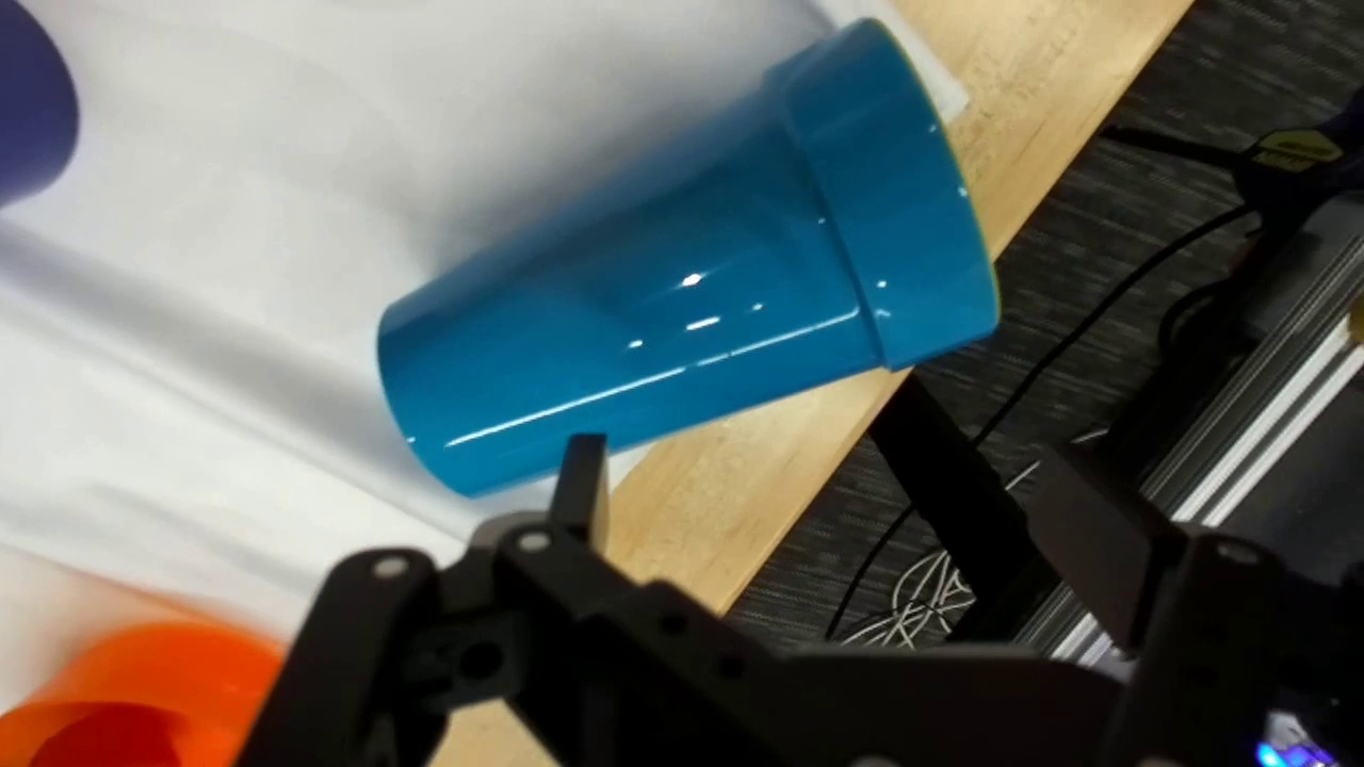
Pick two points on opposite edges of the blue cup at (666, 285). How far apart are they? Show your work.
True size ≈ 15.0 cm
Endpoints: (389, 402), (954, 165)
Size in pixels = √((954 − 389)² + (402 − 165)²) = 613 px
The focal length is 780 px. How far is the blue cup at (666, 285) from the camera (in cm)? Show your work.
Depth = focal length × true size / size in pixels = 780 × 15.0 / 613 = 19.1 cm
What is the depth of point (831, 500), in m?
1.51
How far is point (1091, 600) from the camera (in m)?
0.14
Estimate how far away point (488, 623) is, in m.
0.11
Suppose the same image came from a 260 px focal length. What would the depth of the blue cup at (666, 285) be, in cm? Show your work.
Depth = focal length × true size / size in pixels = 260 × 15.0 / 613 = 6.4 cm
